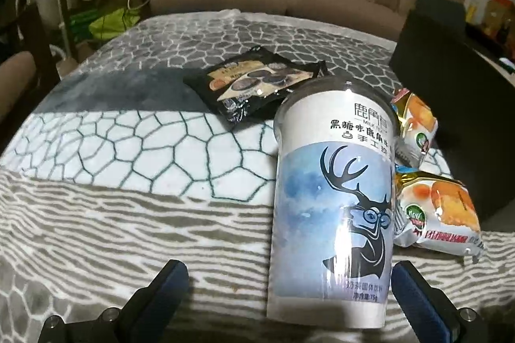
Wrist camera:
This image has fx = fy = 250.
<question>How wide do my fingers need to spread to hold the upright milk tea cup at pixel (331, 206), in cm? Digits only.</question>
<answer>5.8</answer>
